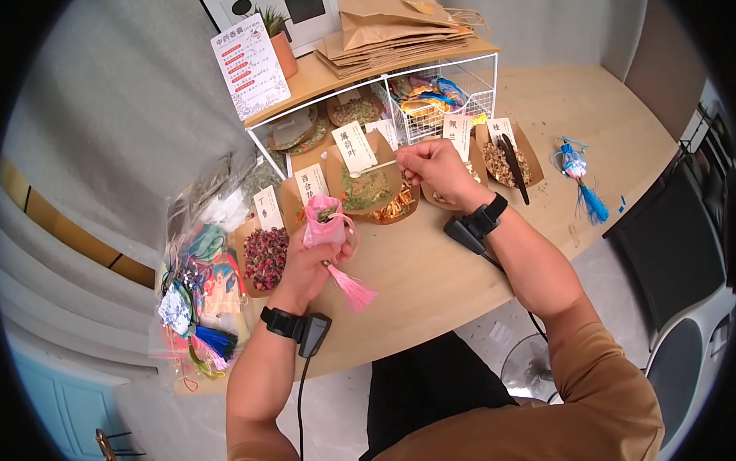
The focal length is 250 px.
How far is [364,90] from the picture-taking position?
1.864 feet

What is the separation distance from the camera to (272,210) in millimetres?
447

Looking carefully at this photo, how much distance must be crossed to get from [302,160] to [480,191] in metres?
0.369

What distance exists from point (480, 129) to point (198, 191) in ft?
2.163

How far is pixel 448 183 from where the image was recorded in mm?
313

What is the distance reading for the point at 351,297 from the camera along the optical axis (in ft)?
1.229

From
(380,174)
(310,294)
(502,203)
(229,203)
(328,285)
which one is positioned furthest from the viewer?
(229,203)

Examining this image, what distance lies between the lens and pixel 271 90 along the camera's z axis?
33.9cm

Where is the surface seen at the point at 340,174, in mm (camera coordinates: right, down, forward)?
(-52, -103, 447)

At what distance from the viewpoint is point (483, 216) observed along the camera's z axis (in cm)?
30.4

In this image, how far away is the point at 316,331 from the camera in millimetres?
326

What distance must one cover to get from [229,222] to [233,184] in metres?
0.086

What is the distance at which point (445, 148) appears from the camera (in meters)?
0.319

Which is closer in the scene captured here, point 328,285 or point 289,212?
point 328,285

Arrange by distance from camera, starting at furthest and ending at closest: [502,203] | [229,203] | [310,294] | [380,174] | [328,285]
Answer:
[229,203] → [380,174] → [328,285] → [310,294] → [502,203]

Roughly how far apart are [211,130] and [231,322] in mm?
469

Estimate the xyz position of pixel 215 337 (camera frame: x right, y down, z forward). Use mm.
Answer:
(-272, 190, 346)

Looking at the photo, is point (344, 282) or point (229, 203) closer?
point (344, 282)

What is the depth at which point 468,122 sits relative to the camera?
0.417 metres

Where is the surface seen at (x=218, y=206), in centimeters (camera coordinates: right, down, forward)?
(-35.2, -5.6, 50.1)

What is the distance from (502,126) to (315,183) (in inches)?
16.28

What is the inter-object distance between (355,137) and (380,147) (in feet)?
0.172

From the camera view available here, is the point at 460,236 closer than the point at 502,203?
No
